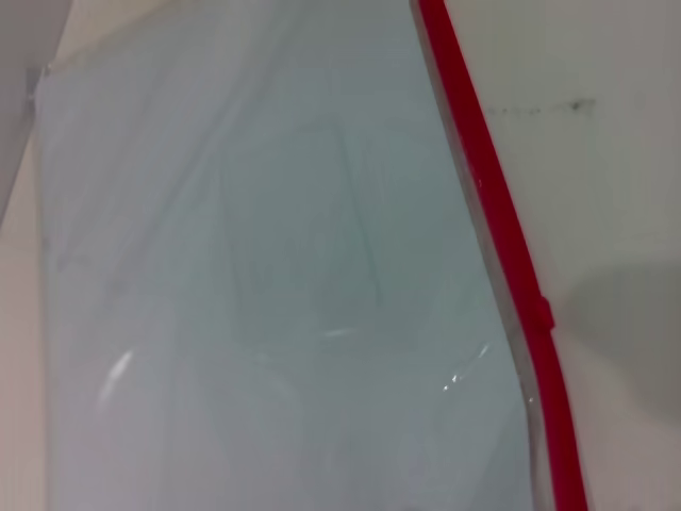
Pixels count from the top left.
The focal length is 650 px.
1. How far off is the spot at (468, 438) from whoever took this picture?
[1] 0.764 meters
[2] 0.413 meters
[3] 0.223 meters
3
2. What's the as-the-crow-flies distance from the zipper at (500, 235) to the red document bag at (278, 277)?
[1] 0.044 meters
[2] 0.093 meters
2
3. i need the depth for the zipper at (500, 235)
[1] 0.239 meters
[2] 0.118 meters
1
